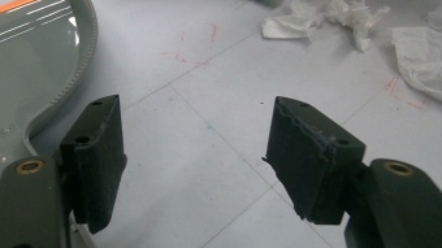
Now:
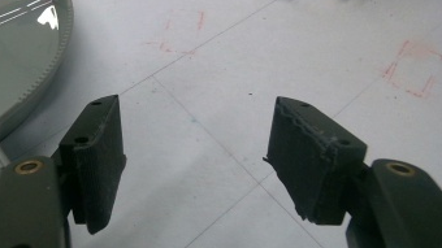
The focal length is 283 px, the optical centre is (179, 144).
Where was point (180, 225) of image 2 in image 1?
[197, 225]
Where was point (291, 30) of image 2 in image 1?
[299, 44]
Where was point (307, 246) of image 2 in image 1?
[318, 246]
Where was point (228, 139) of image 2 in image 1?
[241, 145]
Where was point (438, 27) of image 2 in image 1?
[436, 45]
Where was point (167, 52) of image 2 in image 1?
[182, 62]
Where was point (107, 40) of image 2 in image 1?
[125, 50]
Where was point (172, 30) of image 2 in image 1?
[186, 42]
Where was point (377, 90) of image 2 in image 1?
[380, 101]
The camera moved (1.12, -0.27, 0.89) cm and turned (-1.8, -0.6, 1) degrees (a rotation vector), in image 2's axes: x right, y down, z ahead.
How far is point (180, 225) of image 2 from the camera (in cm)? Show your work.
Same point in image 1: (197, 225)
Lens distortion: small
Corrected for the turn = (197, 225) rotated by (1.8, 0.6, -1) degrees = (201, 215)
Parallax in x = 201 - 180 = 21 px
Pixels from centre = 201 - 179 = 22 px
Depth = (focal length * move right - pixels from centre * move ahead) / parallax = (283 * 1.12 - 22 * 0.89) / 21 = (316.96 - 19.58) / 21 = 297.38 / 21 = 14.2 cm
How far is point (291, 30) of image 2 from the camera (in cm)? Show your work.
Same point in image 1: (299, 44)
Lens distortion: small
Corrected for the turn = (299, 44) rotated by (1.8, 0.6, -1) degrees = (302, 31)
Parallax in x = 302 - 291 = 11 px
Pixels from centre = 302 - 179 = 123 px
Depth = (focal length * move right - pixels from centre * move ahead) / parallax = (283 * 1.12 - 123 * 0.89) / 11 = (316.96 - 109.47) / 11 = 207.49 / 11 = 18.9 cm
